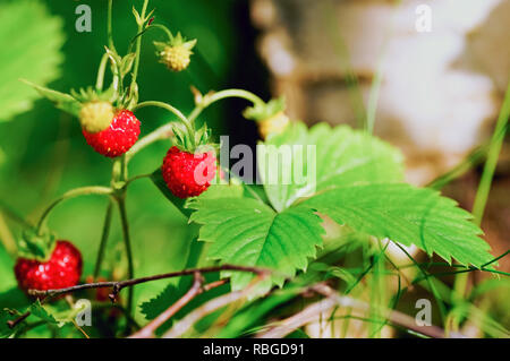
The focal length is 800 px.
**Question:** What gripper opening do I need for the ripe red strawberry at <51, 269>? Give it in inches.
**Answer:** around 0.6 in

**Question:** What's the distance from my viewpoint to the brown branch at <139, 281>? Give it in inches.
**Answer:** around 5.6 in

